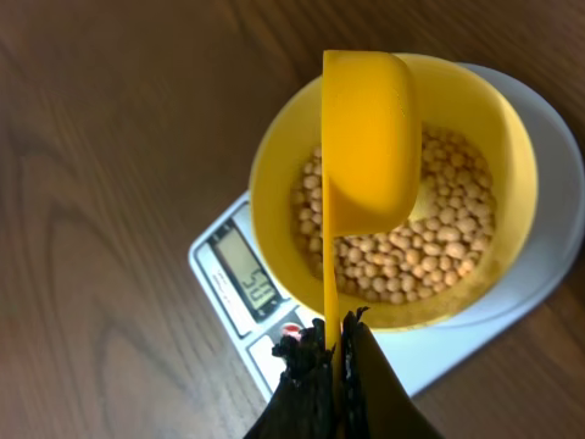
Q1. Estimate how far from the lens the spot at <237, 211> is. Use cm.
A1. About 25.8 cm.

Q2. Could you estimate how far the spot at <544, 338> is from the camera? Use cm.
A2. About 19.4 cm.

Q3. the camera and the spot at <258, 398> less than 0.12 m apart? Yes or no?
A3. No.

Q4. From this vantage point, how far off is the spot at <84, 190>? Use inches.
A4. About 13.4 in.

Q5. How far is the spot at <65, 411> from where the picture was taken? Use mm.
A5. About 299 mm.

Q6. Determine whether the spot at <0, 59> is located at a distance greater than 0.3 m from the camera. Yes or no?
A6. Yes.

